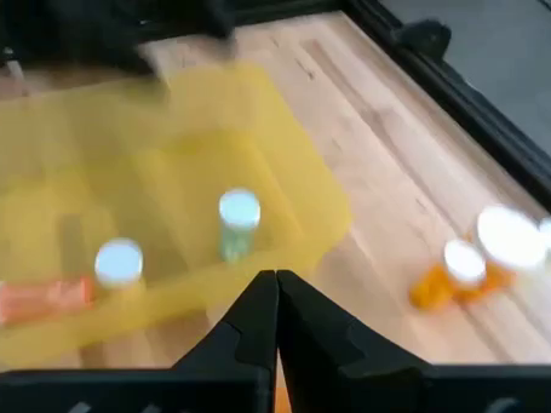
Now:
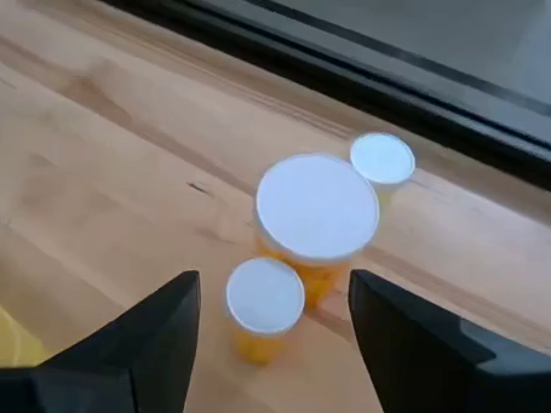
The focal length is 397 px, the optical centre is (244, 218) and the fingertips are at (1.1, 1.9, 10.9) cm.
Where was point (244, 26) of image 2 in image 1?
[481, 115]
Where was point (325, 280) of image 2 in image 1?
[491, 280]
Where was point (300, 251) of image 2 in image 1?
[493, 252]
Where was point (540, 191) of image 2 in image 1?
out of view
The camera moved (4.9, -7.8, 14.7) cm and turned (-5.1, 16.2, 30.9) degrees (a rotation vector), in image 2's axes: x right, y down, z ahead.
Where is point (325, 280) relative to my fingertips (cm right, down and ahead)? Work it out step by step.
In image 1: (491, 280)
Lens distortion: small
Corrected for the turn = (491, 280) rotated by (5.1, -16.2, -30.9) degrees = (349, 148)
Shift in y = 148 - 280 = -132 px
Pixels from centre = 148 - 218 = -70 px
Depth = (focal length * move down - pixels from centre * move ahead) / shift = (397 * (-7.8) - (-70) * 14.7) / (-132) = (-3096.6 - (-1029)) / (-132) = -2067.6 / (-132) = 15.7 cm
Right of the camera = (x - centre x) * depth / focal length = (325 - 244) * 15.7 / 397 = 3.2 cm
Down from the camera = (y - centre y) * depth / focal length = (280 - 218) * 15.7 / 397 = 2.5 cm
From the fingertips = (right, down, depth) - fingertips = (3.2, 2.5, 15.7) - (1.1, 1.9, 10.9) = (2.1, 0.6, 4.8) cm
Is that point where the fingertips would close? no
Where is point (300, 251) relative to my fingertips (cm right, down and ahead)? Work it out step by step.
In image 1: (493, 252)
Lens distortion: small
Corrected for the turn = (493, 252) rotated by (5.1, -16.2, -30.9) degrees = (339, 126)
Shift in y = 126 - 251 = -125 px
Pixels from centre = 126 - 218 = -92 px
Depth = (focal length * move down - pixels from centre * move ahead) / shift = (397 * (-7.8) - (-92) * 14.7) / (-125) = (-3096.6 - (-1352.4)) / (-125) = -1744.2 / (-125) = 14.0 cm
Right of the camera = (x - centre x) * depth / focal length = (300 - 244) * 14.0 / 397 = 2.0 cm
Down from the camera = (y - centre y) * depth / focal length = (251 - 218) * 14.0 / 397 = 1.2 cm
From the fingertips = (right, down, depth) - fingertips = (2.0, 1.2, 14.0) - (1.1, 1.9, 10.9) = (0.9, -0.7, 3.1) cm
Is that point where the fingertips would close? no
